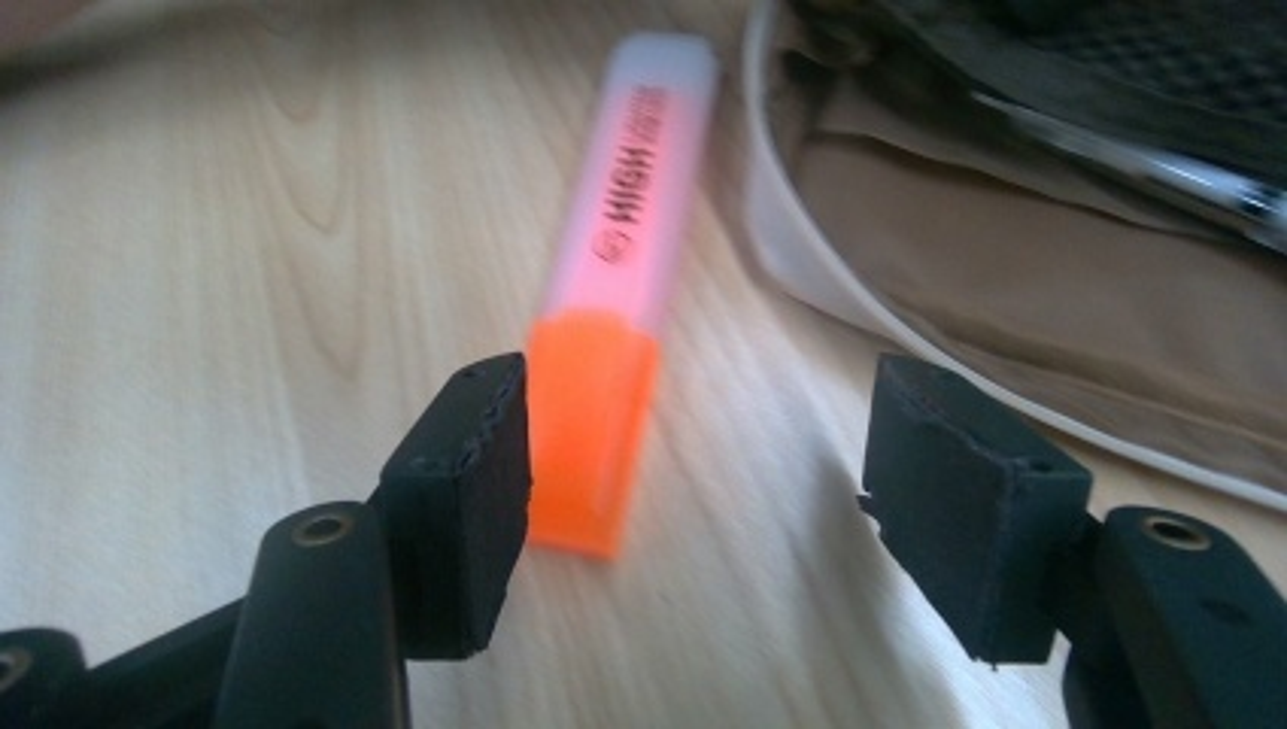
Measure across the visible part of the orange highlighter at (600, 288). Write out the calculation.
Actual span ≈ 2.3 cm
Edge pixels: (549, 278), (665, 301)
Apparent span = √((665 − 549)² + (301 − 278)²) = 118 px
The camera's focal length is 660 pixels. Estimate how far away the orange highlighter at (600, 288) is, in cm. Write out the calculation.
Distance from the camera = focal length × actual span / apparent span = 660 × 2.3 / 118 = 12.9 cm
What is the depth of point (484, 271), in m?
0.14
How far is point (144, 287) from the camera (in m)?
0.15
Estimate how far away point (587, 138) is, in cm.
16.0
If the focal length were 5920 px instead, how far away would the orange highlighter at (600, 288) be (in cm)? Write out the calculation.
Distance from the camera = focal length × actual span / apparent span = 5920 × 2.3 / 118 = 115.4 cm
